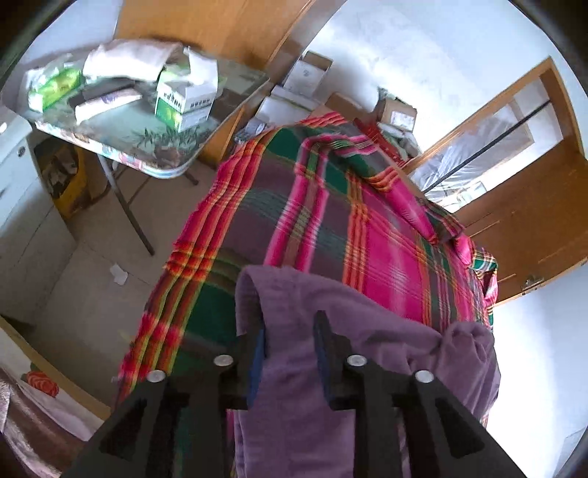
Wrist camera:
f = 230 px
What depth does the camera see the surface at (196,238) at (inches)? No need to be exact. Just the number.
6

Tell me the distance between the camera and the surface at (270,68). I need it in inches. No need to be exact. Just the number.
25

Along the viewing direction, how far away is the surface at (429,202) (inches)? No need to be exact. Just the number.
16

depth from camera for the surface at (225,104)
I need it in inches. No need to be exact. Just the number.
16

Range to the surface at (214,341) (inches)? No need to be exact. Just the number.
5

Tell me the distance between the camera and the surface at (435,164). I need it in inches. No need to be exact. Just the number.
56

